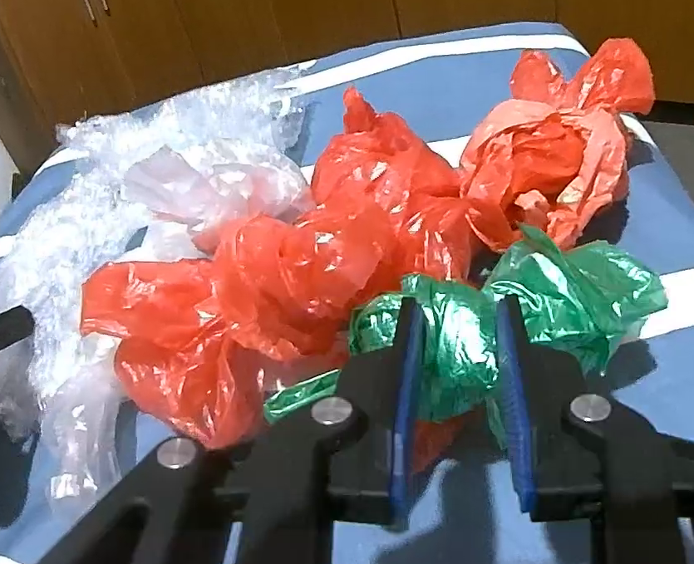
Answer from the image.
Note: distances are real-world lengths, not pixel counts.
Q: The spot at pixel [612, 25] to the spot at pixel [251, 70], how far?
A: 1.031m
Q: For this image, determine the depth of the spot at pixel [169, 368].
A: 0.179m
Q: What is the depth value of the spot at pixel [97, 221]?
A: 0.303m
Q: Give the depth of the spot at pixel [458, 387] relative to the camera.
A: 0.120m
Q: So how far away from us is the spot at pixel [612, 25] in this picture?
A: 0.833m
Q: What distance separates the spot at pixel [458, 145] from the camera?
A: 0.289m
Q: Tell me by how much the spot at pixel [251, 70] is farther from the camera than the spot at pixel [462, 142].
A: 1.137m
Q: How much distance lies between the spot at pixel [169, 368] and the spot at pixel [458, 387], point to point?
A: 0.110m
